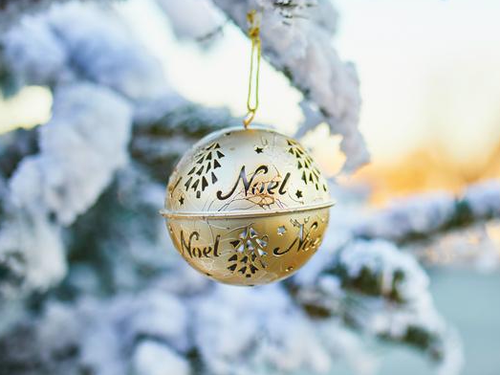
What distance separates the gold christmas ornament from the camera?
Roughly 54.9 centimeters.
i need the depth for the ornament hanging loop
Roughly 60.4 centimeters.
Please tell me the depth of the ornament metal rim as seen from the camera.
Roughly 54.7 centimeters.
